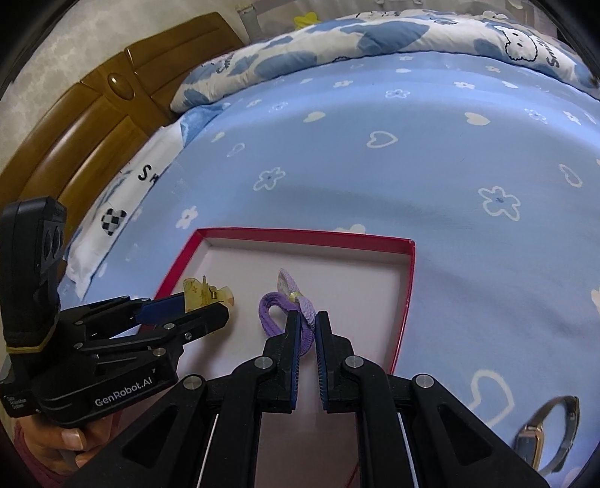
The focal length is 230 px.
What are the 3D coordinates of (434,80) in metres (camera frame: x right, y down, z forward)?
(0.236, -0.318, 0.273)

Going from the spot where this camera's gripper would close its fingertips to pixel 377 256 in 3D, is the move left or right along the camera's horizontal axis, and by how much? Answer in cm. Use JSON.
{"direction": "right", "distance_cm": 4.8}

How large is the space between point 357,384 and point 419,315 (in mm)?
81

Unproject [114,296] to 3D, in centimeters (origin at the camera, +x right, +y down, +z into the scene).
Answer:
(-31.9, 6.7, 28.5)

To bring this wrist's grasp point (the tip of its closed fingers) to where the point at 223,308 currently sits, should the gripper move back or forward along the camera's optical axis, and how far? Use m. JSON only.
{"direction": "forward", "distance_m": 0.021}

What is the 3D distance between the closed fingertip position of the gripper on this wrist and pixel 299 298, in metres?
0.014

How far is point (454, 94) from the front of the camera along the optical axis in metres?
0.232

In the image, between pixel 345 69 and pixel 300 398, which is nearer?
pixel 300 398

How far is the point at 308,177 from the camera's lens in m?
0.235

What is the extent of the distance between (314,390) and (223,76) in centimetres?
98.6

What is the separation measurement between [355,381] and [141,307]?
157mm

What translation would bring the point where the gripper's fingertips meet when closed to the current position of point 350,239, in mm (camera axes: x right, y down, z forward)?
(30, -48, 20)

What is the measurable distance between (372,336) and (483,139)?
24.0 centimetres

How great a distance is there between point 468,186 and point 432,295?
10.8cm

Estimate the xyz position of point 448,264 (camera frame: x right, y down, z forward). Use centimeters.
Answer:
(9.8, 0.5, 13.4)

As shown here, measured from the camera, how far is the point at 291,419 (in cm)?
11.6

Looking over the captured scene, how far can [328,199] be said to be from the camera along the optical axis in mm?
207

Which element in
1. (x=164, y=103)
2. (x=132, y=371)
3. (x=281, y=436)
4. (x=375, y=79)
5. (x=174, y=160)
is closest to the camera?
(x=132, y=371)

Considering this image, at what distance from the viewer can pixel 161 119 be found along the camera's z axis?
70.5 cm

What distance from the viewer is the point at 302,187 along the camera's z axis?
0.755ft

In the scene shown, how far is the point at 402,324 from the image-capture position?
0.371 feet

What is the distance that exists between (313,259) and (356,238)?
0.135 feet

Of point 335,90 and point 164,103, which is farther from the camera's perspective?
point 164,103

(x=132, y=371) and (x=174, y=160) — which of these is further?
(x=174, y=160)

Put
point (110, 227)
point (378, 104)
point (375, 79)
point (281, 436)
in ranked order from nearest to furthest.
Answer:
point (281, 436), point (378, 104), point (375, 79), point (110, 227)

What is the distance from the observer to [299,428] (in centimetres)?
11.1

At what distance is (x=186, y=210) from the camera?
0.311 meters
